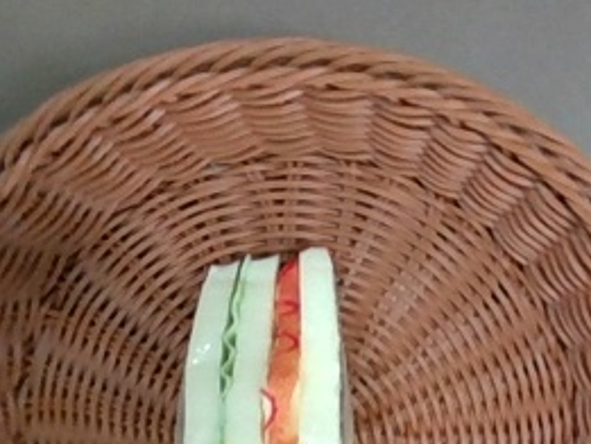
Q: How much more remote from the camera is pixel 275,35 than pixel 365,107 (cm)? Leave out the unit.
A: 5
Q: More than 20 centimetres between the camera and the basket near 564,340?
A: Yes.
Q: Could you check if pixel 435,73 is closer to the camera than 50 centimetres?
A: Yes.
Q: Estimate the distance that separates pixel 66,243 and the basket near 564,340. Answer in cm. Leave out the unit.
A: 19
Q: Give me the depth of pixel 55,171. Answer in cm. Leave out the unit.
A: 31
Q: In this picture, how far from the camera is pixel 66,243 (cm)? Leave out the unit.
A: 34
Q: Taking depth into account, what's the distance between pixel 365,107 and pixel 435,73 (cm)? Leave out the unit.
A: 3
